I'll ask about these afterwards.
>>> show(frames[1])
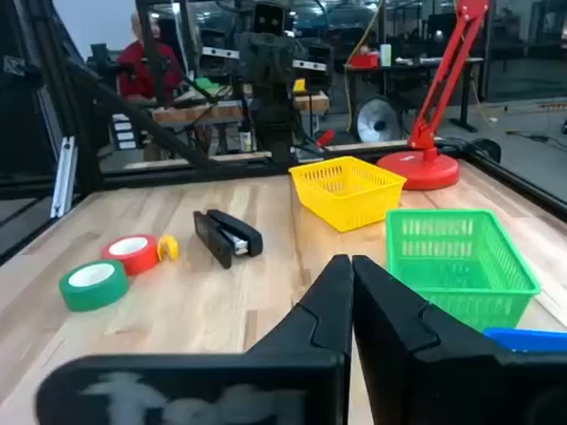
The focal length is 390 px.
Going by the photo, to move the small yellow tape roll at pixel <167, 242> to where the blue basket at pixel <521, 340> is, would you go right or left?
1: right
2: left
1
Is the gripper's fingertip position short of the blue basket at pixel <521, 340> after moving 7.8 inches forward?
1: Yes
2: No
2
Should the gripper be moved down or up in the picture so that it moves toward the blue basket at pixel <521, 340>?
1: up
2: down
2
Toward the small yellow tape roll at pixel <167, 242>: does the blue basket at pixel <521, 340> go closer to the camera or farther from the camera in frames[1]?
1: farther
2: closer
1
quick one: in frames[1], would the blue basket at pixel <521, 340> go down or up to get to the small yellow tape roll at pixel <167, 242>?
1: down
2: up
2
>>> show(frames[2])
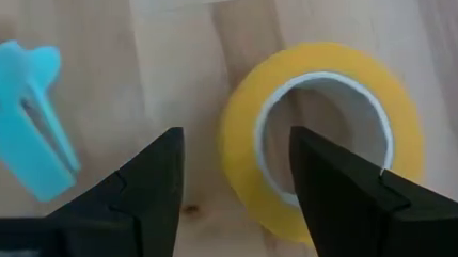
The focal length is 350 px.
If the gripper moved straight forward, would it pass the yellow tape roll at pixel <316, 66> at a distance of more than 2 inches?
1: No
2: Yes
1
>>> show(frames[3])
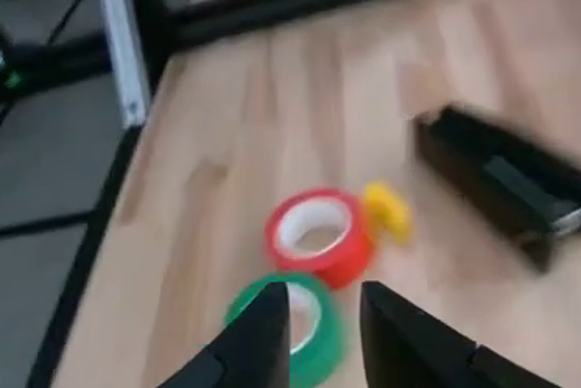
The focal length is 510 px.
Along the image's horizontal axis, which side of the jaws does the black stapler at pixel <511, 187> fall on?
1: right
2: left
1
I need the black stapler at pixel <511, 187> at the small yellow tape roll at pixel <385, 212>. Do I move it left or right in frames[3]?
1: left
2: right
1
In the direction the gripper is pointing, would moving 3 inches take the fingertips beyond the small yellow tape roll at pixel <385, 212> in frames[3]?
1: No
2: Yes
1
